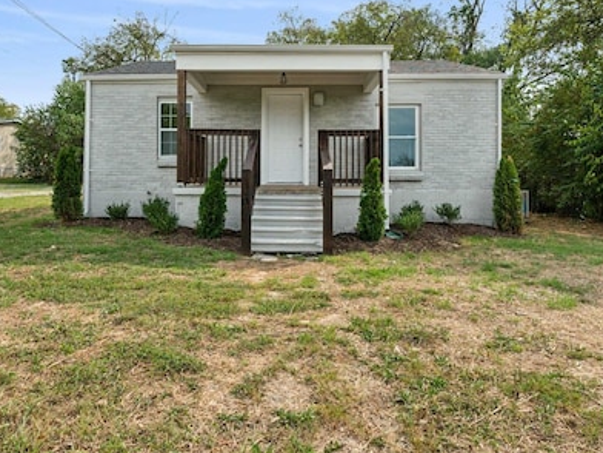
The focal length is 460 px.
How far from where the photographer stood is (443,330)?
3748 mm

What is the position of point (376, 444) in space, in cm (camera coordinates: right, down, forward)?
(36, 105, 233)

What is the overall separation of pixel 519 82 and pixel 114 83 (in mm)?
13662

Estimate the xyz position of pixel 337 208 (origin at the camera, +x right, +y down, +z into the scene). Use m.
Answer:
(0.65, -0.35, 8.50)

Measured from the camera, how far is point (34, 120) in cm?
2220

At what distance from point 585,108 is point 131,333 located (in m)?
11.3

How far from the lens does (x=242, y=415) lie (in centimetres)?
251

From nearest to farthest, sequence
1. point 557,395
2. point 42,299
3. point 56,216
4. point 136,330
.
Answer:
point 557,395
point 136,330
point 42,299
point 56,216

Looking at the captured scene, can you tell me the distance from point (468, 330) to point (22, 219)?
924 centimetres

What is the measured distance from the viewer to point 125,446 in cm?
222

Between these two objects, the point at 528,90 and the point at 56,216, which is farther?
the point at 528,90

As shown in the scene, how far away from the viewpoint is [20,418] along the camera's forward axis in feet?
7.86

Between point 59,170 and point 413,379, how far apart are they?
26.5 feet

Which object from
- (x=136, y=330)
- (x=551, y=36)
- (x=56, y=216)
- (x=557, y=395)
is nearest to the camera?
(x=557, y=395)

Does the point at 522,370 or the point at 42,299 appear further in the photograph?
the point at 42,299

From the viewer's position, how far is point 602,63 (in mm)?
10809

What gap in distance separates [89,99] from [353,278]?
7026 mm

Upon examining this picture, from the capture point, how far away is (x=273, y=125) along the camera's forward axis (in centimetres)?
937

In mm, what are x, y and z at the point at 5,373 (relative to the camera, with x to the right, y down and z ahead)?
(-1827, 897, 2844)

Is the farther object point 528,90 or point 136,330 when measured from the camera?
point 528,90

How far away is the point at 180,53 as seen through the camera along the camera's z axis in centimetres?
754

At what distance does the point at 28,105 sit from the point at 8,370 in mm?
24170

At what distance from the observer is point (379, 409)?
262cm
